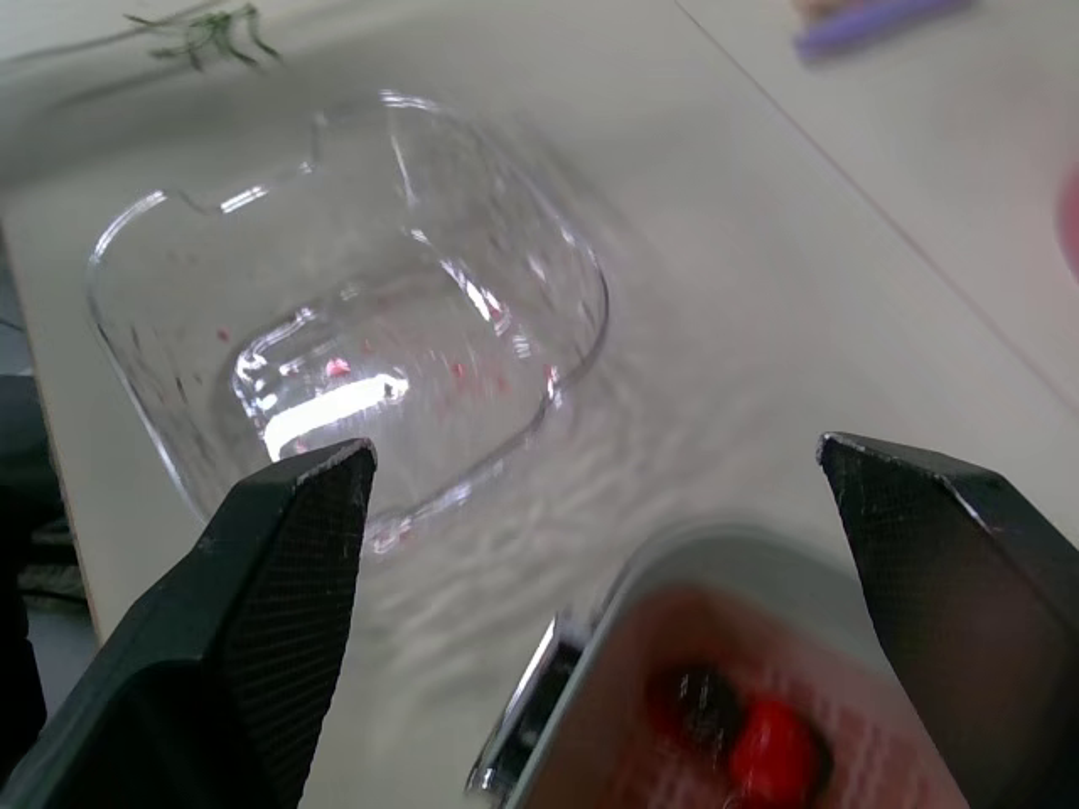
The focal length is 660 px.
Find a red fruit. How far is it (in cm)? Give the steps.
Location: (778, 757)
Opposite edges: (735, 742), (822, 775)
Size in pixels = √((822 - 735)² + (775 - 742)²) = 93 px
Actual size ≈ 2.8 cm
Depth = focal length · actual size / size in pixels = 660 · 2.8 / 93 = 19.9 cm
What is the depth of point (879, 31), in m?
0.385
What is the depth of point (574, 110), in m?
0.361
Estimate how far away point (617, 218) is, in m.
0.327
